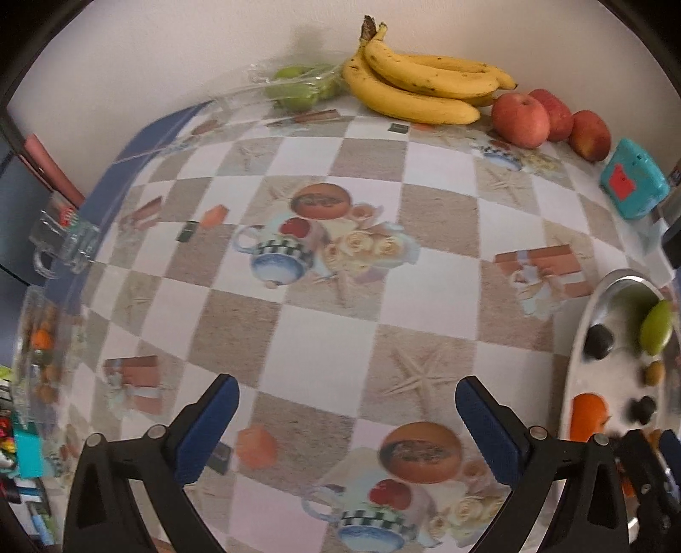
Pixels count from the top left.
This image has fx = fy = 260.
Need to know if the spot at (204, 259) is further from the camera than the spot at (478, 474).
A. No
B. Yes
B.

What's the distance from my viewpoint to the spot at (472, 175)?
A. 42 centimeters
B. 20 centimeters
C. 87 centimeters
D. 180 centimeters
B.

Looking at this photo, what's the depth of the spot at (516, 208)?
A. 18 centimeters
B. 34 centimeters
A.

depth check: the spot at (461, 432) vs the spot at (424, 90), which is farther
A. the spot at (424, 90)
B. the spot at (461, 432)
A.

the camera and the spot at (522, 395) less than 5.6 centimeters apart?
A. No
B. Yes
A.

